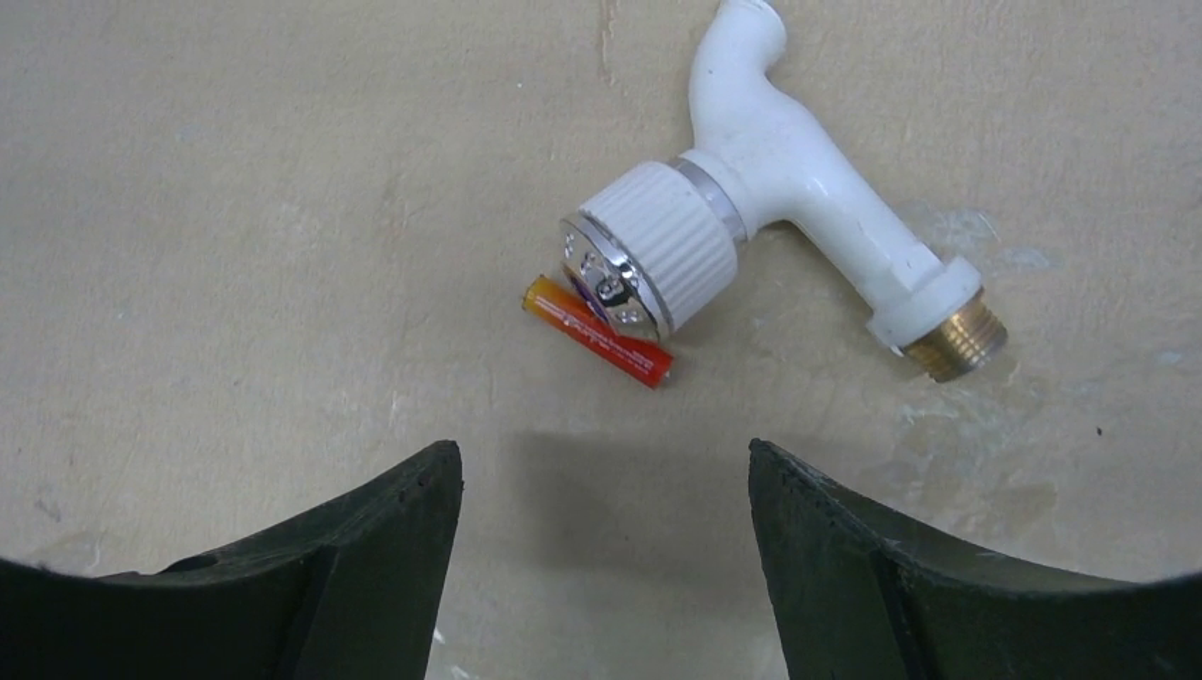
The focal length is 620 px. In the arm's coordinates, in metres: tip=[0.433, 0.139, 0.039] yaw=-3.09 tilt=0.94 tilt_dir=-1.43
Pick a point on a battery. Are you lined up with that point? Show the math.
Battery: at (638, 361)
Where the gripper would land, going straight down: (614, 453)
Error right in the image ≈ 0.007 m
Error up in the image ≈ 0.024 m
Image right, in the arm's axes = (cos(yaw), sin(yaw)) = (cos(-3.09), sin(-3.09)) = (-0.999, -0.052)
Image up, in the arm's axes = (-sin(yaw), cos(yaw)) = (0.052, -0.999)
Move = error right × image right + error up × image up = 0.007 × (-0.999, -0.052) + 0.024 × (0.052, -0.999) = (-0.006, -0.024) m
Goal = tip + move = (0.433, 0.139) + (-0.006, -0.024) = (0.427, 0.115) m
Length of the move = √((-0.006)² + (-0.024)²) = 0.025 m
Lined up (within 0.02 m)? 0.025 ≥ 0.02, so no
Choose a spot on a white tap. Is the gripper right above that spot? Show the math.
White tap: at (794, 184)
Where the gripper would land, going straight down: (614, 453)
Error right in the image ≈ 0.045 m
Error up in the image ≈ 0.064 m
Image right, in the arm's axes = (cos(yaw), sin(yaw)) = (cos(-3.09), sin(-3.09)) = (-0.999, -0.052)
Image up, in the arm's axes = (-sin(yaw), cos(yaw)) = (0.052, -0.999)
Move = error right × image right + error up × image up = 0.045 × (-0.999, -0.052) + 0.064 × (0.052, -0.999) = (-0.042, -0.066) m
Goal = tip + move = (0.433, 0.139) + (-0.042, -0.066) = (0.391, 0.073) m
Length of the move = √((-0.042)² + (-0.066)²) = 0.078 m
Lined up (within 0.02 m)? 0.078 ≥ 0.02, so no
